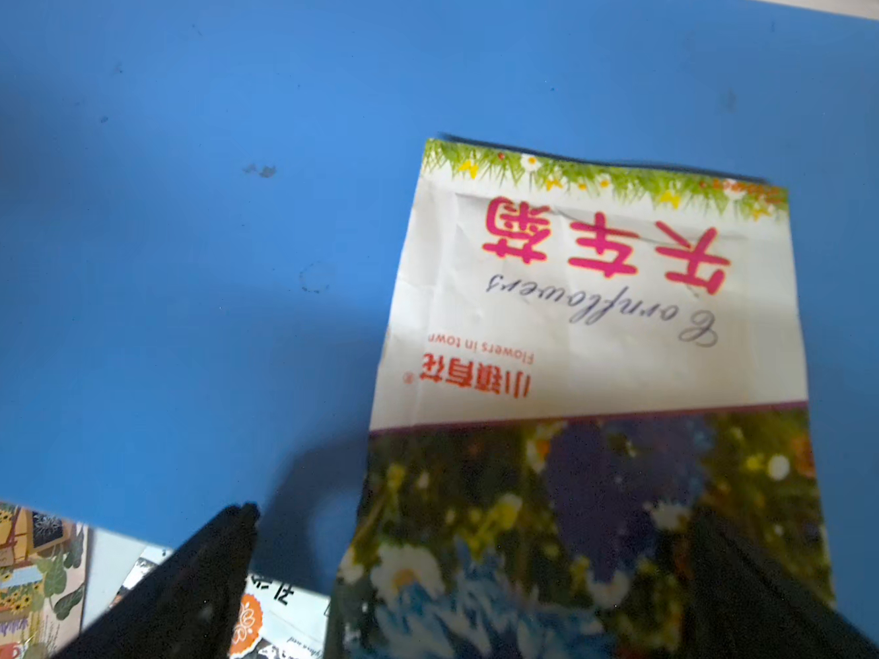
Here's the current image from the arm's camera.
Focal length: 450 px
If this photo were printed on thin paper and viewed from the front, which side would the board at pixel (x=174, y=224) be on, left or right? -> left
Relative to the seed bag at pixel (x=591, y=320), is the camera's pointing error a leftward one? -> yes
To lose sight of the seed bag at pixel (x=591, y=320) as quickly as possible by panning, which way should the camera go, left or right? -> left
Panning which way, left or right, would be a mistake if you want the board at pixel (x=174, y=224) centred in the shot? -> right
